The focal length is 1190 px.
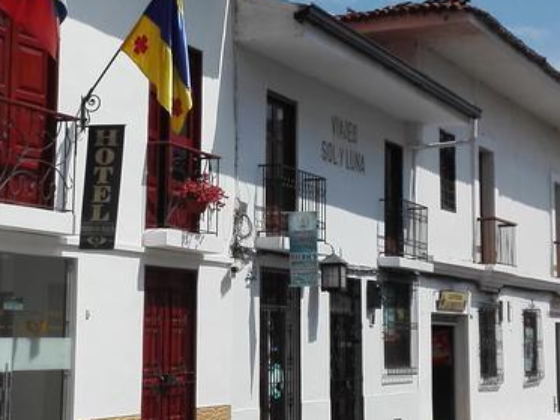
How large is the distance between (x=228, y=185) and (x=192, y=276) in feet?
4.62

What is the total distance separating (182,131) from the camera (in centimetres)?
1446

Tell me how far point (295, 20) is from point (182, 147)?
2514 mm

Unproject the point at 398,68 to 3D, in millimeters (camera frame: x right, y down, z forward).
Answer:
(1787, -2150, 18010)

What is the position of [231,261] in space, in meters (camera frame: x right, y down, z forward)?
(-0.62, 0.66, 15.20)

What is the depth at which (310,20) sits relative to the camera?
1524 centimetres

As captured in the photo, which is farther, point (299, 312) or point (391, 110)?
point (391, 110)

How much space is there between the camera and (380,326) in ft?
64.1

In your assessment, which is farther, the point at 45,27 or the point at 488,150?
the point at 488,150

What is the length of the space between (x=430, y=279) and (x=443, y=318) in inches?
53.3

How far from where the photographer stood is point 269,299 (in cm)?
1640

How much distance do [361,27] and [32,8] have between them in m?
11.9

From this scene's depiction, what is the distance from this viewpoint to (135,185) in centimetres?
1336

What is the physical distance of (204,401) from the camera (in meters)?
14.6

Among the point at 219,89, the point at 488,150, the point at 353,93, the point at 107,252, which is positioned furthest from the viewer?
the point at 488,150

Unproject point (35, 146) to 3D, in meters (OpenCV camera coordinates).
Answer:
(-2.43, -0.63, 11.68)

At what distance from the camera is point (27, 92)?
11.7 metres

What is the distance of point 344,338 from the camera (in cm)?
1848

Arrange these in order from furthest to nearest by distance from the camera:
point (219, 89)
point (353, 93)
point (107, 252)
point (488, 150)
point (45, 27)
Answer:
point (488, 150), point (353, 93), point (219, 89), point (107, 252), point (45, 27)

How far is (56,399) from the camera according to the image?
40.1 ft

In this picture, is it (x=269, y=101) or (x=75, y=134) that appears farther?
(x=269, y=101)

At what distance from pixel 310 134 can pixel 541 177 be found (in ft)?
41.3

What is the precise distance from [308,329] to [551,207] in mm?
13994
